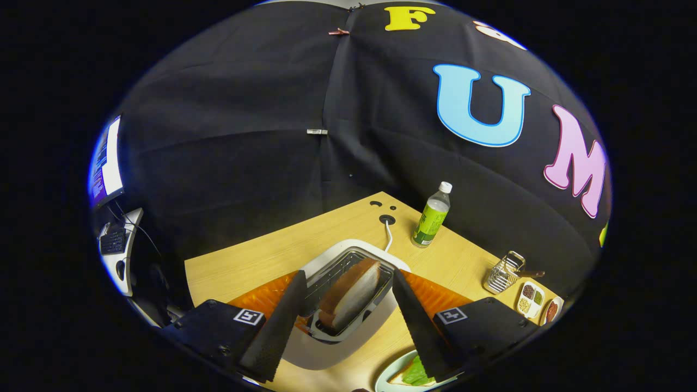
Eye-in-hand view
[request] Give me the range from the camera to the wooden tabletop near (261,261). Answer in inches. No need to be exact.
[reply] 14
[request] depth of the green-labelled bottle near (433,215)
Answer in inches. No need to be exact.
[reply] 17
[request] Which sits further from the lens, the spot at pixel (338,83) or the orange mat near (435,294)?
[reply] spot at pixel (338,83)
[request] need distance the green-labelled bottle near (433,215) to the spot at pixel (413,290)
Answer in inches. No need to be exact.
[reply] 14
[request] Is the spot at pixel (364,238) nearer to the camera than the spot at pixel (299,219), or the other way round?
[reply] spot at pixel (364,238)
[request] is the spot at pixel (227,262) more distant from the lens than the spot at pixel (325,92)
[reply] No.
[request] How far does the camera sit from the spot at pixel (413,290), in inches? No need to be exact.
[reply] 4
